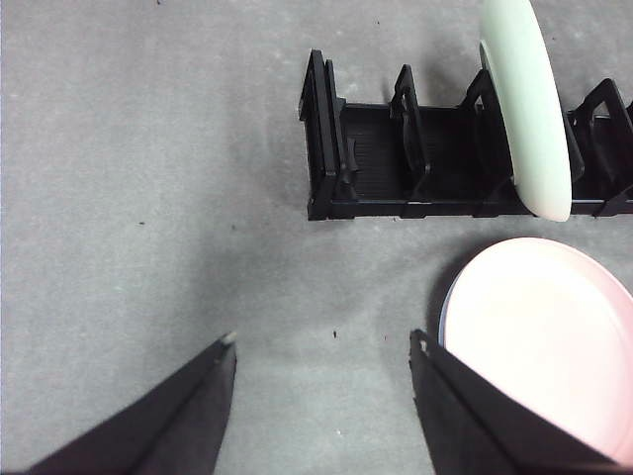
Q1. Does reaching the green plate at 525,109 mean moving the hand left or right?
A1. I'd say right.

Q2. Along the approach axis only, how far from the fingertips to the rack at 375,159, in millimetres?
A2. Roughly 321 mm ahead of the tips.

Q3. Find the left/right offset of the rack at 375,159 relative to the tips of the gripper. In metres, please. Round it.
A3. Around 0.05 m to the right.

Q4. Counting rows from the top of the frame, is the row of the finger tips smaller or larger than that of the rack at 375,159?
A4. The row number is larger for the finger tips.

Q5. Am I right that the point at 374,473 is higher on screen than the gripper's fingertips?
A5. No.

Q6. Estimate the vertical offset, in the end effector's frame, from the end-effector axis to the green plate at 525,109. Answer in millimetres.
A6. It's 47 mm up.

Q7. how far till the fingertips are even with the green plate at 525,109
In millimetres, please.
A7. The green plate at 525,109: 198 mm.

